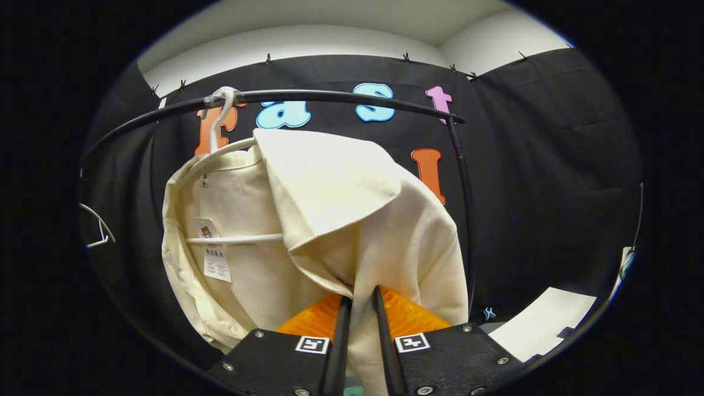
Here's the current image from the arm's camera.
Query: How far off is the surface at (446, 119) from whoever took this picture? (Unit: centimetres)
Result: about 34.5 centimetres
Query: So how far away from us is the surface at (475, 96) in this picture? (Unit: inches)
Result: about 36.1 inches
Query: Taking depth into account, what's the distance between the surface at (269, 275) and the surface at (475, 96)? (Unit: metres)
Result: about 1.476 metres
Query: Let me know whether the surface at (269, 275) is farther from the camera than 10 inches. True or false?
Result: false
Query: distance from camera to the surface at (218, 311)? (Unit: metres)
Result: about 0.153 metres
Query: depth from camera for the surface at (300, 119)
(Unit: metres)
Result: about 0.748 metres
